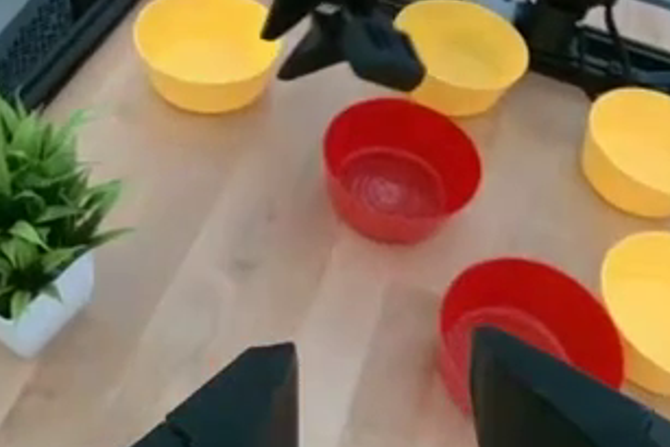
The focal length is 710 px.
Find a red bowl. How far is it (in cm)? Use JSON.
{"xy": [400, 153], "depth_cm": 57.2}
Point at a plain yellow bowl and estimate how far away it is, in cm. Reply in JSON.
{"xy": [206, 55], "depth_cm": 61.4}
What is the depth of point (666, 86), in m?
0.646
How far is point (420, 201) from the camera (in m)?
0.550
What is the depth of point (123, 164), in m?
0.532
